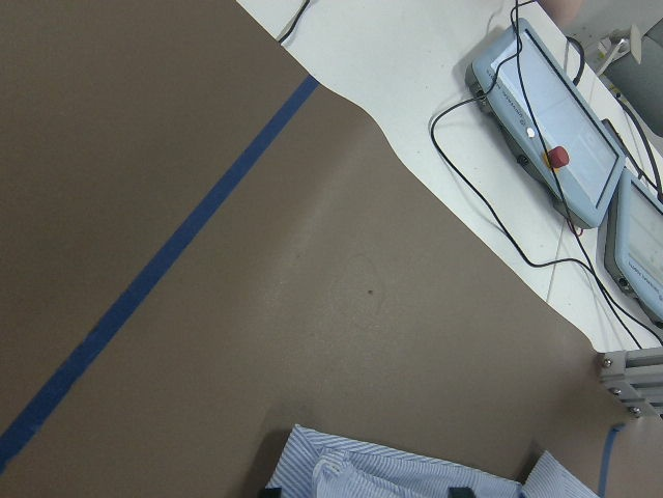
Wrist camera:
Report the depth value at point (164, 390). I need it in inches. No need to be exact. 9 inches
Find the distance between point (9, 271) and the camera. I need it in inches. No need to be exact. 9 inches
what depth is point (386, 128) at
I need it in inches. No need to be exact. 22 inches
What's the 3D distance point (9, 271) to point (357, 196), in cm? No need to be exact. 22 centimetres
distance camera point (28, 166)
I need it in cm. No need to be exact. 24 centimetres
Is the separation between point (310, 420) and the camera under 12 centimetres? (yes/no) no
